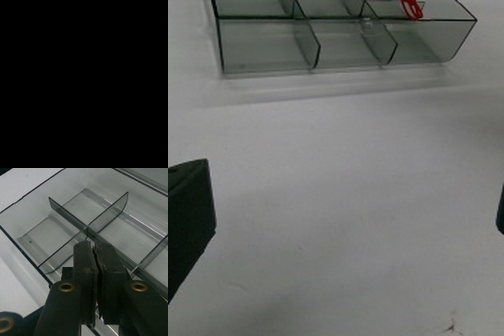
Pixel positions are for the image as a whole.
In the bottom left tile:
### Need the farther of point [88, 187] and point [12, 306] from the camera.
point [88, 187]

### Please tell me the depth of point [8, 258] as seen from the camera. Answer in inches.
7.8

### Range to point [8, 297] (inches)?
7.0

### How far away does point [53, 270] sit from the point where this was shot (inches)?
7.1

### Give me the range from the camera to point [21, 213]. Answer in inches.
7.4

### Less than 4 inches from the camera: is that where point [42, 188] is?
no

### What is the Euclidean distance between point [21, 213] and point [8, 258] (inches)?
2.0

